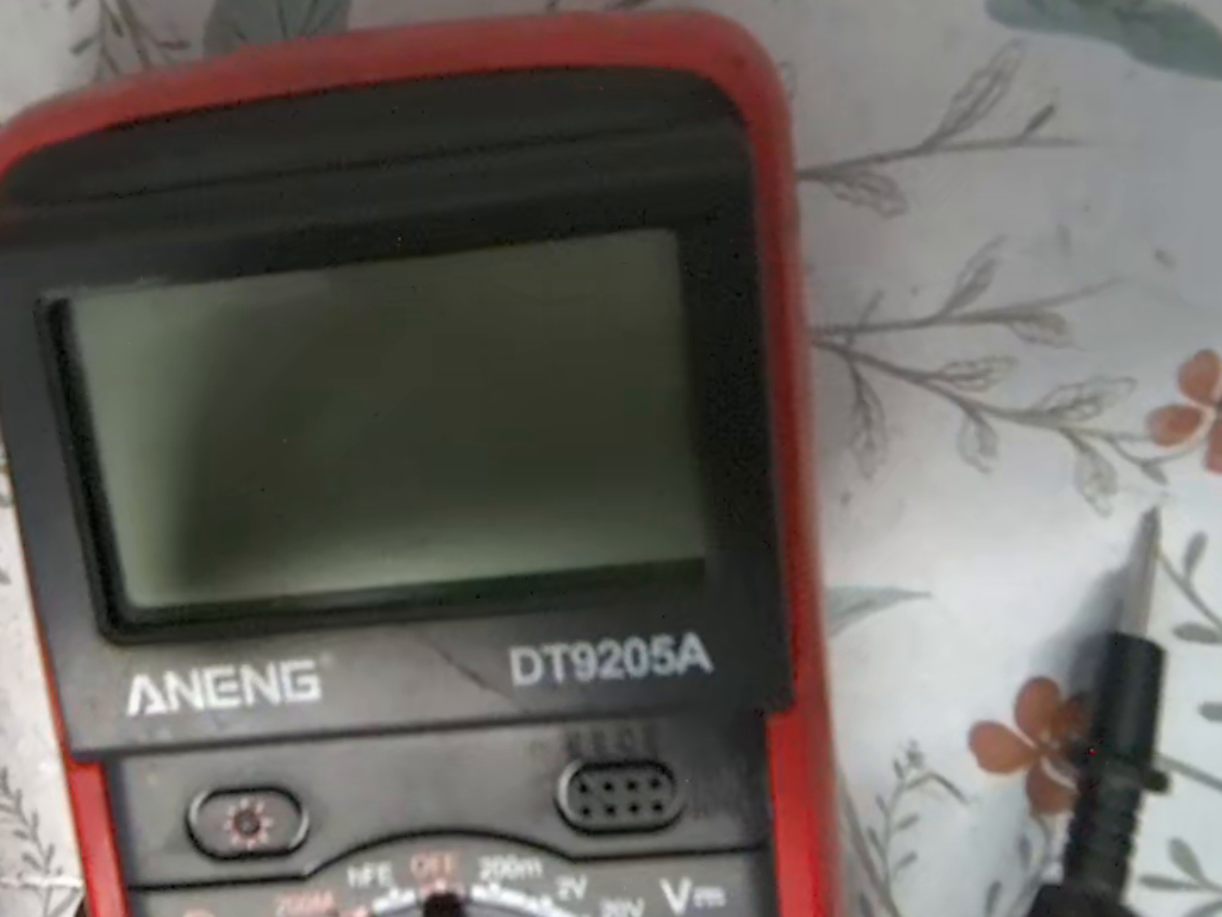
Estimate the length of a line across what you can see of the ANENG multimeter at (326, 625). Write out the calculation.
Real size ≈ 8.4 cm
Edge pixels: (44, 650), (817, 583)
Apparent size = √((817 − 44)² + (650 − 583)²) = 776 px
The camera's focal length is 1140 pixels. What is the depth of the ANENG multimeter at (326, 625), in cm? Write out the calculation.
Depth = focal length × real size ÷ apparent size = 1140 × 8.4 ÷ 776 = 12.3 cm
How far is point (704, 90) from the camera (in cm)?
11.3
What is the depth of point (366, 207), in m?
0.11
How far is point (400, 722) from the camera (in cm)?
12.4
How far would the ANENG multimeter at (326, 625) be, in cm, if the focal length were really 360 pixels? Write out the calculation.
Depth = focal length × real size ÷ apparent size = 360 × 8.4 ÷ 776 = 3.9 cm
